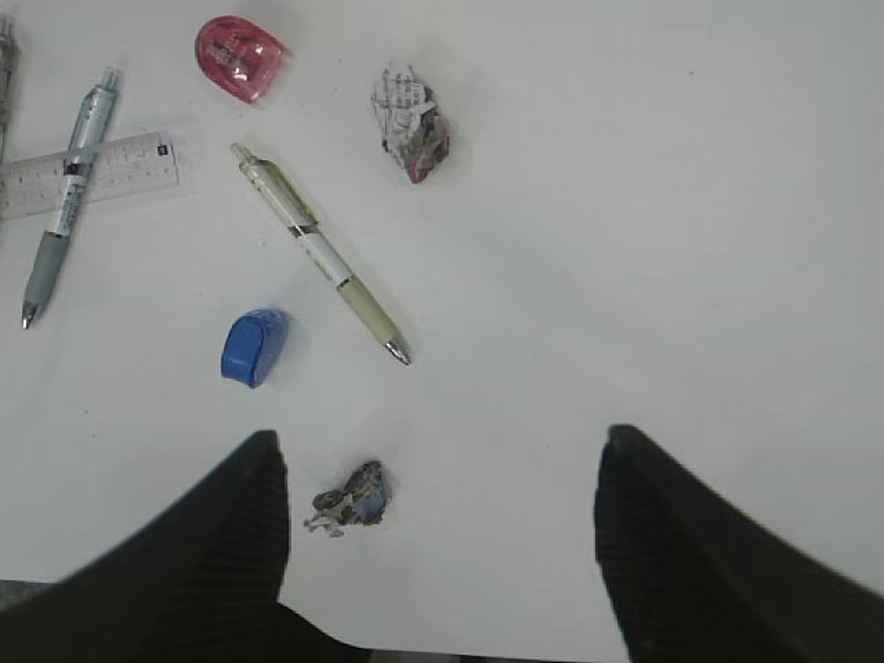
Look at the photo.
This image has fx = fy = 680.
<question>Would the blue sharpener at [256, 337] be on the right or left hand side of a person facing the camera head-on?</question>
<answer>Right.</answer>
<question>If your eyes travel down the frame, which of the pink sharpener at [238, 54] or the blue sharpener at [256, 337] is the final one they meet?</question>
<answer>The blue sharpener.</answer>
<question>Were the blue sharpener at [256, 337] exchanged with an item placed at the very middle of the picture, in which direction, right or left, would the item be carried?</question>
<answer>Left.</answer>
